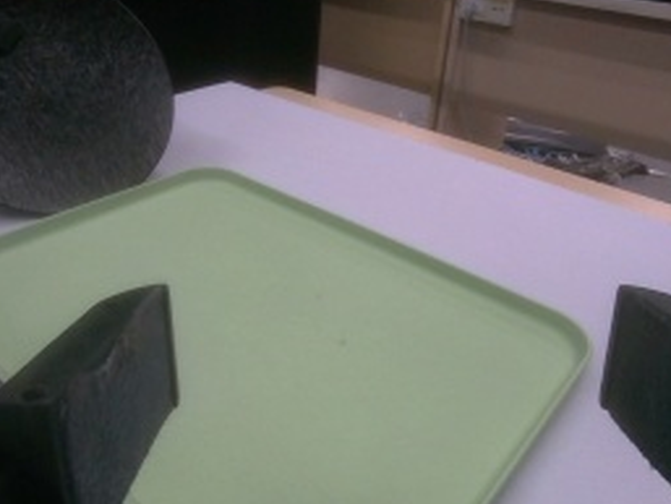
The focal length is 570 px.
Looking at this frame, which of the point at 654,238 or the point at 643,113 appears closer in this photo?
the point at 654,238

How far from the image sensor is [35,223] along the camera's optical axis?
1.395 feet

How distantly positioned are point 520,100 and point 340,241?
73.0 cm

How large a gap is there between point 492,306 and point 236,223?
21.2 cm

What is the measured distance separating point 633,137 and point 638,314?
1.00 metres

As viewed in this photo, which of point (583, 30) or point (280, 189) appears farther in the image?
point (583, 30)

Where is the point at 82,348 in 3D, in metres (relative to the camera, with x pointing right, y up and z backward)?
(-0.034, -0.013, -0.075)

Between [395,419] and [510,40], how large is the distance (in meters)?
0.89

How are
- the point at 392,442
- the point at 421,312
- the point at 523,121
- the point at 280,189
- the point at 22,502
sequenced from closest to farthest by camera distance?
the point at 22,502, the point at 392,442, the point at 421,312, the point at 280,189, the point at 523,121

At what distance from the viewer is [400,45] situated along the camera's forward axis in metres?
1.12

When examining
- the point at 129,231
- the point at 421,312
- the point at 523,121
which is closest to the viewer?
the point at 421,312

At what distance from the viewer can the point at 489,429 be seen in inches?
11.47

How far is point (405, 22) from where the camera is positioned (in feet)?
3.59

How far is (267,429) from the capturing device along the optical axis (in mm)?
285

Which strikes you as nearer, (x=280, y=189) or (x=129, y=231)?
(x=129, y=231)

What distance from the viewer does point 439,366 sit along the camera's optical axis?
330 millimetres

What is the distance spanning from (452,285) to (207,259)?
0.18 m

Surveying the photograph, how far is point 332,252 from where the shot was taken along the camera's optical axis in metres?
0.43

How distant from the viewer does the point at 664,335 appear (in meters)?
0.09

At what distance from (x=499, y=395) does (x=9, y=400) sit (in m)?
0.29

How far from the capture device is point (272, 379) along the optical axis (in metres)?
0.31

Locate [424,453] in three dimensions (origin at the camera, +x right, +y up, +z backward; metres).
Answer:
(0.044, -0.100, -0.277)

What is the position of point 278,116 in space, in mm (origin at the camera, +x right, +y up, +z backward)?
(-68, 160, -680)
